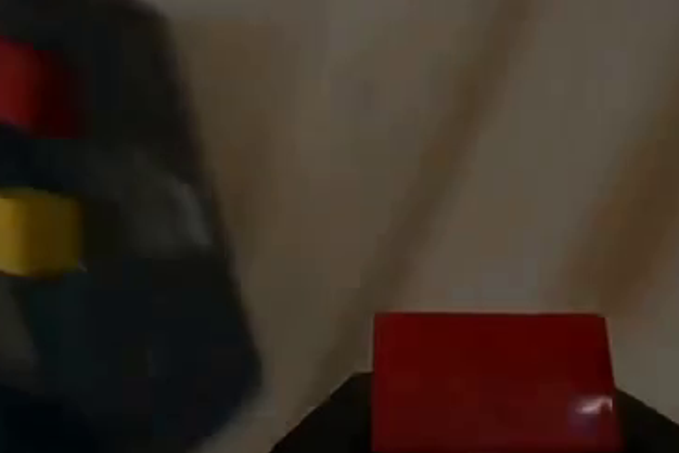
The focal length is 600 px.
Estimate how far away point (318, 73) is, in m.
0.219
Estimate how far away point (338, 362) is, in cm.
23.8
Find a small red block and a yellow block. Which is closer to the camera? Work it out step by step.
Small red block: at (494, 387), depth ≈ 7.7 cm
Yellow block: at (12, 231), depth ≈ 22.9 cm
Comparison: 7.7 < 22.9
Closer to the camera: small red block
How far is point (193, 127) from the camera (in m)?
0.238
